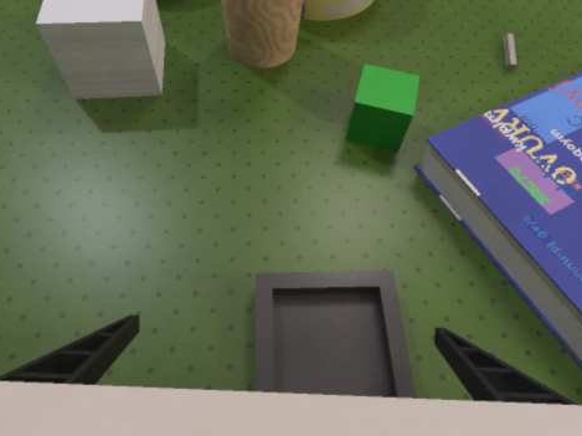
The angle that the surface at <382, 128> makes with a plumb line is 0 deg.
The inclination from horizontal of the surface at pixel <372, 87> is 0 deg.
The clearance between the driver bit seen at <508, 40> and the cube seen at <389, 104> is 8 centimeters.
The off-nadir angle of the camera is 30 deg.
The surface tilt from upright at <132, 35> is 0 deg.
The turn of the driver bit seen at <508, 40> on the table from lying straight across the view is 78 deg.
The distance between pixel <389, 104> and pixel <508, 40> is 13 centimeters.
